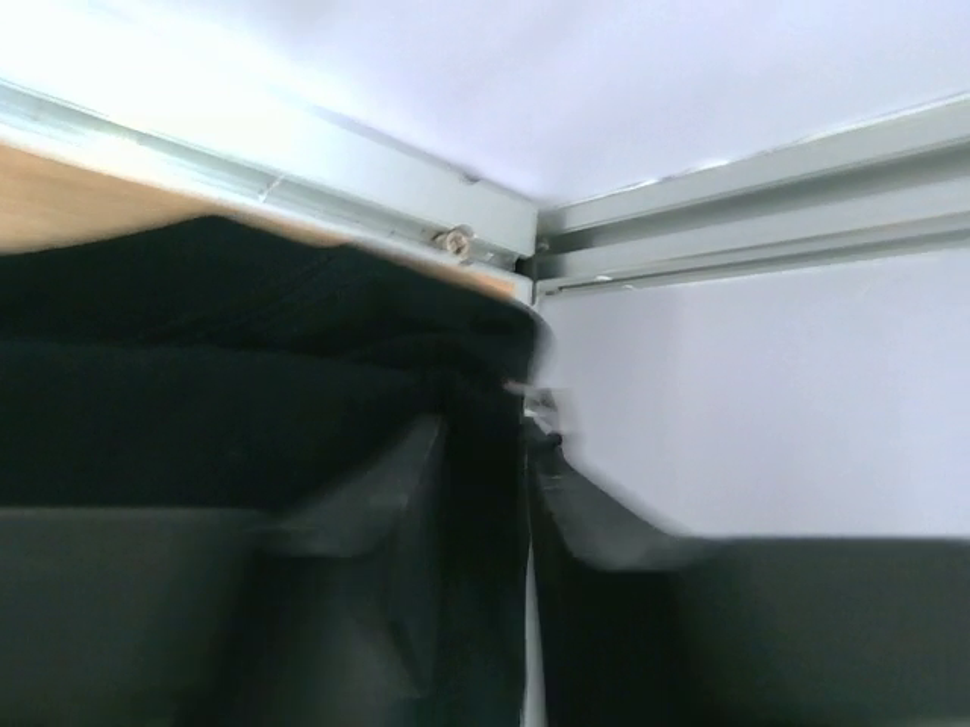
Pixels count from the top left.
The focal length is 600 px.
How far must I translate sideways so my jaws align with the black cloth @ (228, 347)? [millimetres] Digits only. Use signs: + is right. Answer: -56
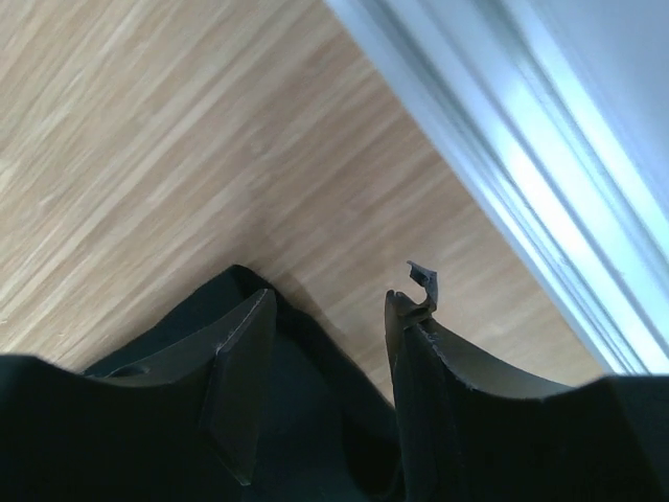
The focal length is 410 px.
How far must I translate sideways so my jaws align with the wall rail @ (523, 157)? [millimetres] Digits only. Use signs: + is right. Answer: 75
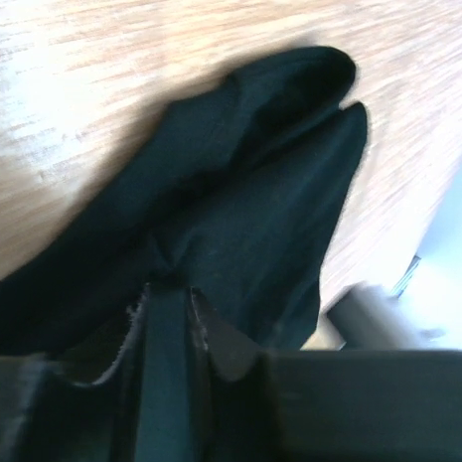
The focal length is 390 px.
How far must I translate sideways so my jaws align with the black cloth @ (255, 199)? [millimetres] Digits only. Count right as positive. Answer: 36
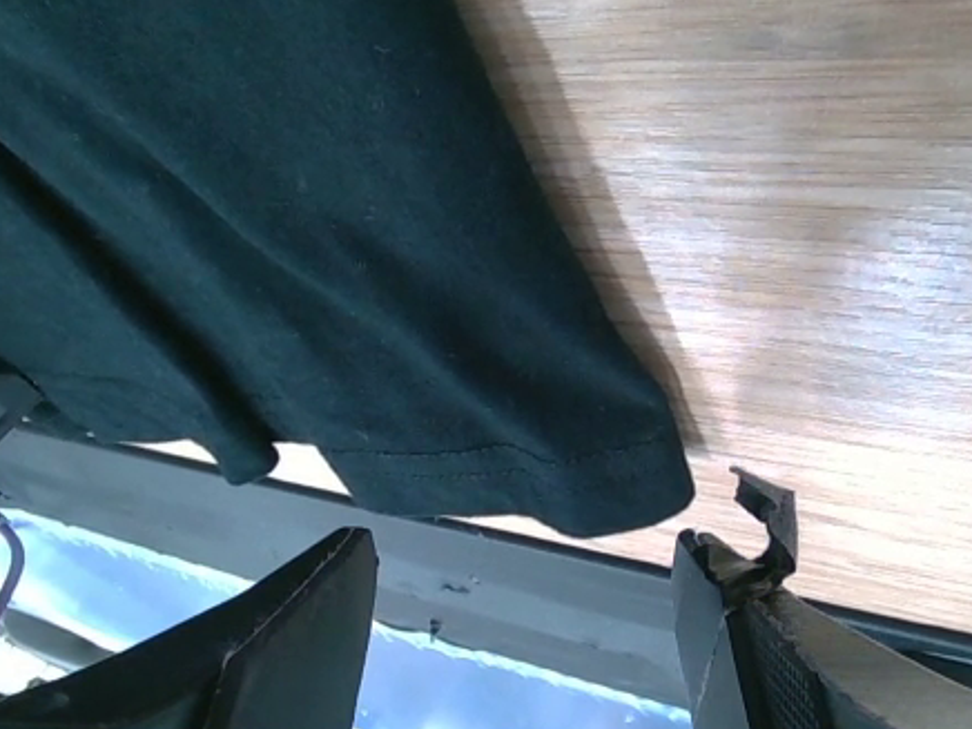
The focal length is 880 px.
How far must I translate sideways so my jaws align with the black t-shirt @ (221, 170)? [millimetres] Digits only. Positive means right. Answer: -51
